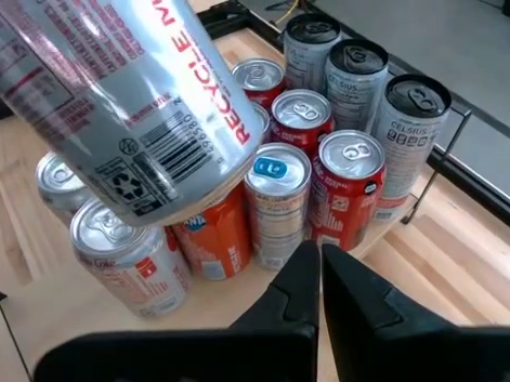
Operator: Could a parallel gripper set to 90 millimeters close around the silver-topped can near (277, 178)?
(A) Yes
(B) No
Robot: A
Operator: For this image, determine the depth of the silver Diet Coke can near (108, 70).
(A) 141 millimeters
(B) 98 millimeters
Robot: B
Operator: between the Coca-Cola can near (301, 108) and the silver-topped can near (277, 178) which is further from camera
(A) the silver-topped can
(B) the Coca-Cola can
Robot: B
